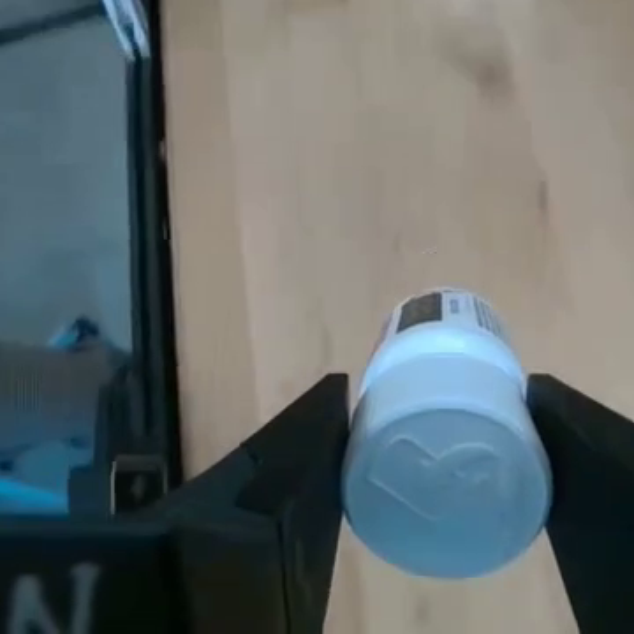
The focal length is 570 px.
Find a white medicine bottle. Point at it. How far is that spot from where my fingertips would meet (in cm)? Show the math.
Where the fingertips would meet: pixel (427, 413), depth ~ 10.9 cm
White medicine bottle: pixel (444, 448), depth ~ 8.0 cm
Ahead = object depth - fingertip depth = 8.0 - 10.9 = -2.9 cm
Right of the fingertips ~ 0.0 cm
Down from the fingertips ~ 0.0 cm
Distance = sqrt(ahead**2 + right**2 + down**2) = sqrt((-2.9)**2 + 0.0**2 + 0.0**2) = 2.9 cm
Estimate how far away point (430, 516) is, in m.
0.082
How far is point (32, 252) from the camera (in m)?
1.126
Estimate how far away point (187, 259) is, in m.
0.358
